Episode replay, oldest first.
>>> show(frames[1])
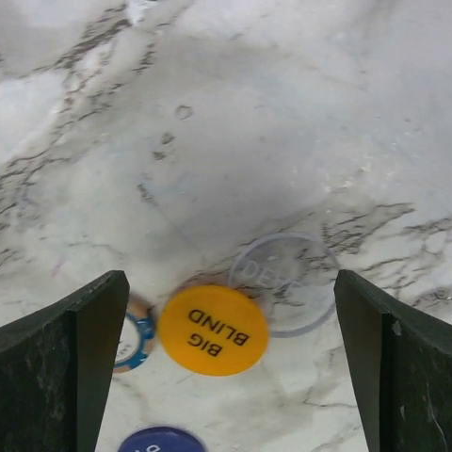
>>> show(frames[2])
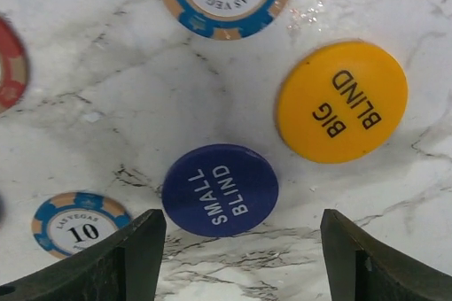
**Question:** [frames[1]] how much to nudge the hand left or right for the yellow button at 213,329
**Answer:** Approximately 0.010 meters to the left.

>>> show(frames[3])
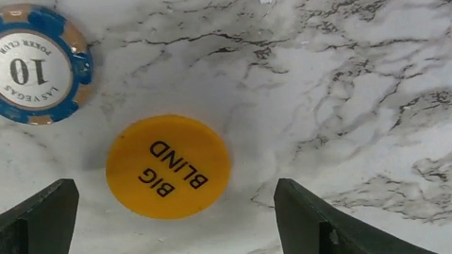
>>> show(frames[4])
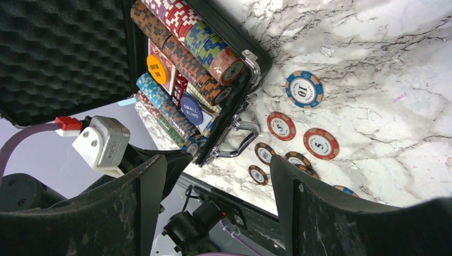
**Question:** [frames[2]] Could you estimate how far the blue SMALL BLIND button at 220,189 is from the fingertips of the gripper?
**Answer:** Around 0.016 meters, I'd say.

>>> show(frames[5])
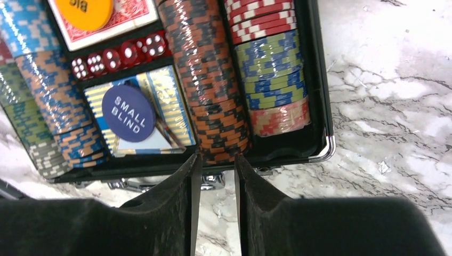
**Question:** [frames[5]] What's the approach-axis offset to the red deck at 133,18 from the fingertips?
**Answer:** Around 0.088 meters to go.

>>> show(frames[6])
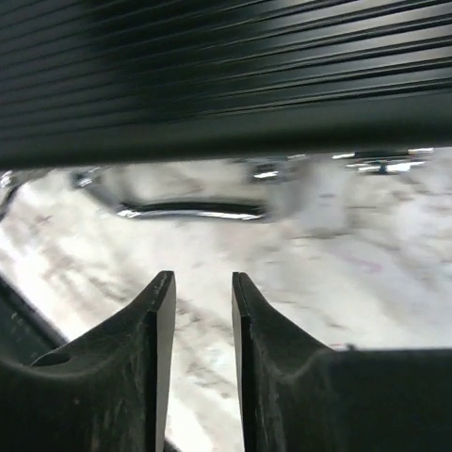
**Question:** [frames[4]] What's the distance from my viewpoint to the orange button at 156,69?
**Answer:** Around 0.363 meters.

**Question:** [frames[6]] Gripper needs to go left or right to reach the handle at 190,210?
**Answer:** The answer is left.

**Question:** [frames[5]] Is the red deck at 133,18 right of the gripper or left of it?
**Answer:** The answer is left.

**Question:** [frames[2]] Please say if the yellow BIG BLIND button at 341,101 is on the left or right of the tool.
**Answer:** Right for the yellow BIG BLIND button at 341,101.

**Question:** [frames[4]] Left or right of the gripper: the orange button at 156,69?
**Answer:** Going by the photo, left.

